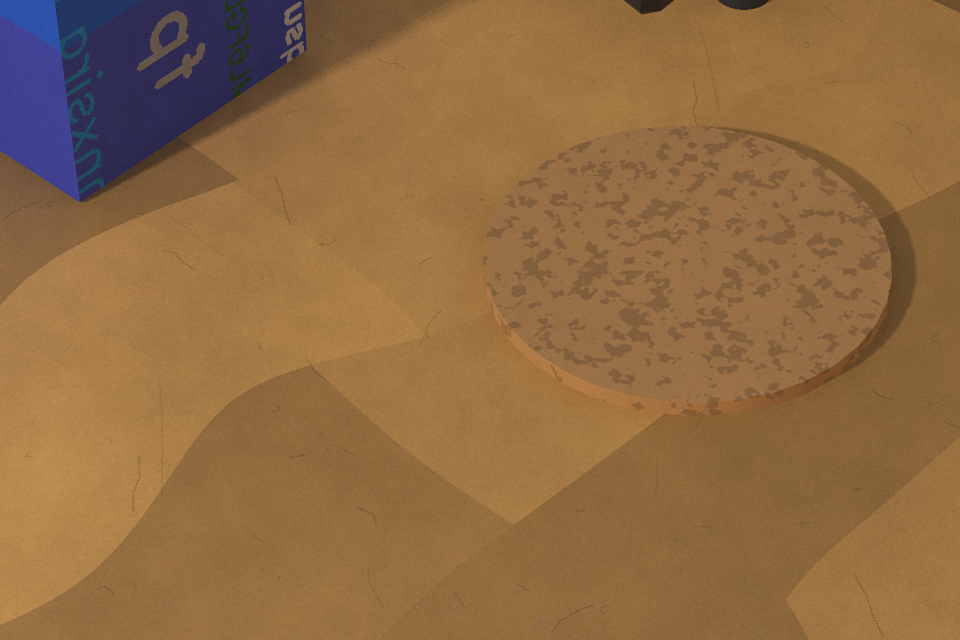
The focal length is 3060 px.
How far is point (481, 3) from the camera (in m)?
0.75
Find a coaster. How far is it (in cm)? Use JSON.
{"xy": [687, 270], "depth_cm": 67.0}
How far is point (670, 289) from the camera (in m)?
0.67
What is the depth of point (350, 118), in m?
0.71
